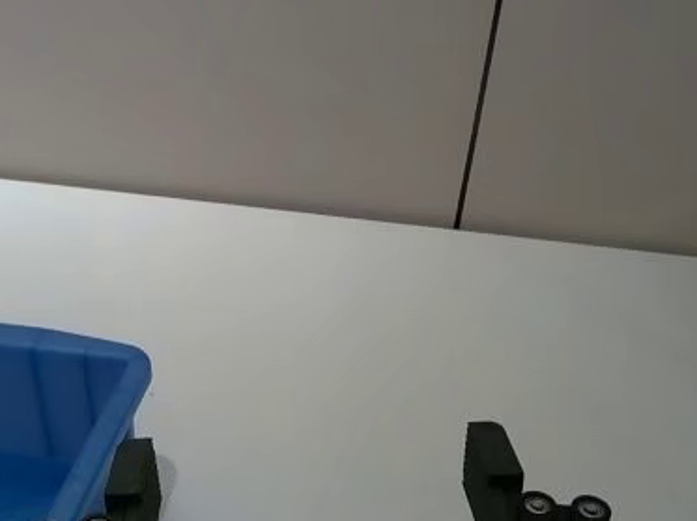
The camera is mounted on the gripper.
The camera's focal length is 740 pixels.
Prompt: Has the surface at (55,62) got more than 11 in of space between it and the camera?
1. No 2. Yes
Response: 2. Yes

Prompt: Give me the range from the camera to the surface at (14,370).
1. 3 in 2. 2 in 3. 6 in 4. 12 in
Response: 4. 12 in

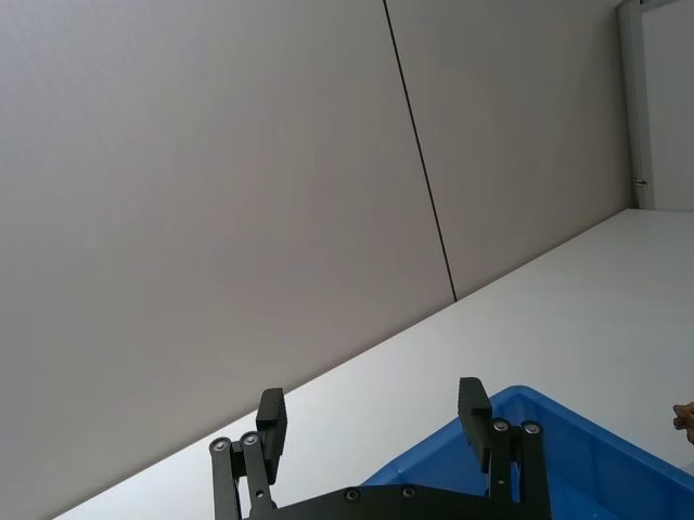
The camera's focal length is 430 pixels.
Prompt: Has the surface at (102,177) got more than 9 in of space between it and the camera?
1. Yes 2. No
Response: 1. Yes

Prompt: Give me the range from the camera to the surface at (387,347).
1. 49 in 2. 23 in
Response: 2. 23 in

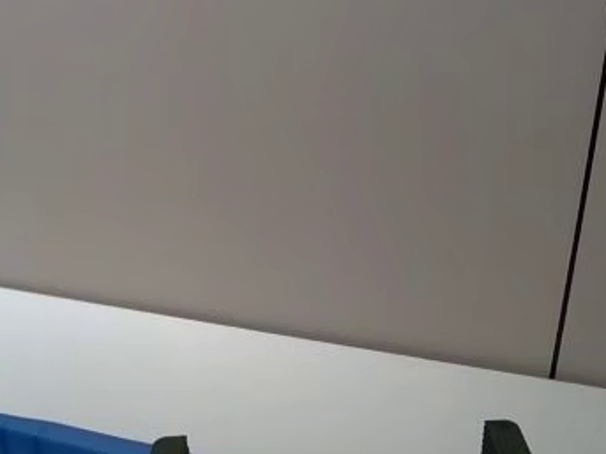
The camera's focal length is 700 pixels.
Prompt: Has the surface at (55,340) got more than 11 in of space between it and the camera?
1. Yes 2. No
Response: 1. Yes

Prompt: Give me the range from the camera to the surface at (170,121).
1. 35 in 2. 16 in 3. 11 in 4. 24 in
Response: 4. 24 in

